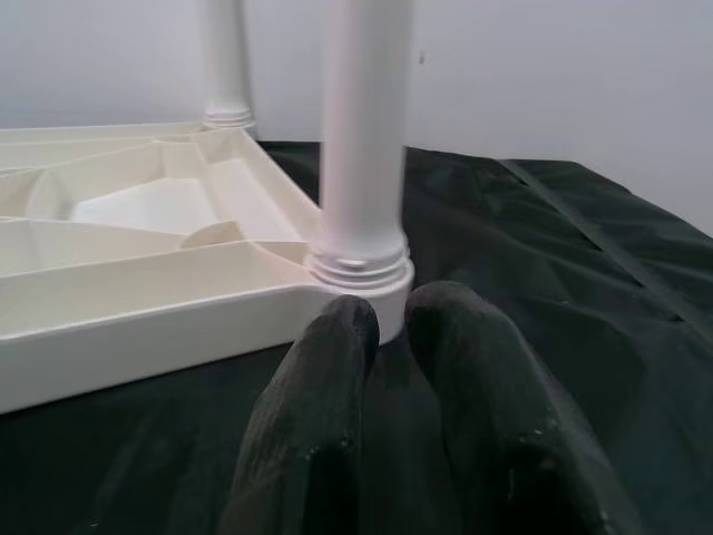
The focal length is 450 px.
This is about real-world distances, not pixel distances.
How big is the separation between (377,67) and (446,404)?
0.415 feet

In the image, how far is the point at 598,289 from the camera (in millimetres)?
260

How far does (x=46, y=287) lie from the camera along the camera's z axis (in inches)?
7.33

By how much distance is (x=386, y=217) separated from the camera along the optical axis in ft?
0.628

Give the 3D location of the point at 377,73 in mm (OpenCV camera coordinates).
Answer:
(8, -67, 161)

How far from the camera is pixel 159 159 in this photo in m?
0.372

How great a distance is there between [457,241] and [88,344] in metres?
0.225

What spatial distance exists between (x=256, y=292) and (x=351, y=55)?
0.097 meters

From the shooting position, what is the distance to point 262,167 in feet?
1.164

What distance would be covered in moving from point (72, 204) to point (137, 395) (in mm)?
215

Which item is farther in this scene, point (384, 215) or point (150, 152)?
point (150, 152)

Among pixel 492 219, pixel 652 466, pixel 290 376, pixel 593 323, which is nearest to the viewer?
pixel 290 376

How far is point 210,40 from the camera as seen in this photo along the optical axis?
435mm

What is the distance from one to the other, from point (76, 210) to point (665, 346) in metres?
0.377

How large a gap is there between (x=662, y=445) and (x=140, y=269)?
0.720ft

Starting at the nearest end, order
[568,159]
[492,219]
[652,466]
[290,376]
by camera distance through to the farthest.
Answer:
[290,376] < [652,466] < [492,219] < [568,159]

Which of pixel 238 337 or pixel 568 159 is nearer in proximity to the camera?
pixel 238 337

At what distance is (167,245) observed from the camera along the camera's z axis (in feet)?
0.749

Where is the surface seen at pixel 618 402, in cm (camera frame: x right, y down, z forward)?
(10.6, 5.7, 18.0)

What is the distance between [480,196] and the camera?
0.408 m

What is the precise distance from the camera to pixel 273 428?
60mm

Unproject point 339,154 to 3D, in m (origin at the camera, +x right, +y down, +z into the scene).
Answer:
(-0.007, -0.042, 0.178)

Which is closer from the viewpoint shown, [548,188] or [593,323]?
[593,323]
